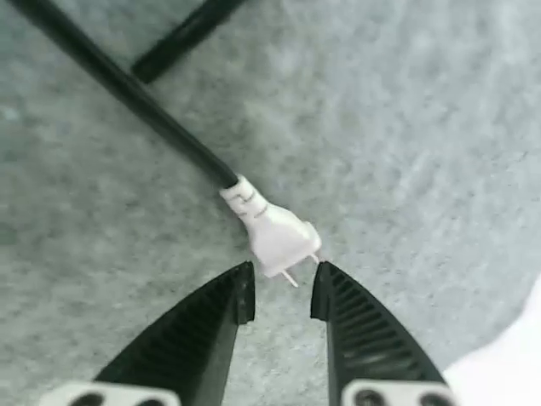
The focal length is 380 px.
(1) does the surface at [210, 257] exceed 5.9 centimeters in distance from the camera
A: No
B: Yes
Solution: B: Yes
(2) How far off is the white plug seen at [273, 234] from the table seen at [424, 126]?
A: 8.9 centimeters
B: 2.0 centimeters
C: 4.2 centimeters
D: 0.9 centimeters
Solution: A: 8.9 centimeters
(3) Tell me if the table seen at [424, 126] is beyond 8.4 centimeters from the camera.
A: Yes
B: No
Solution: A: Yes
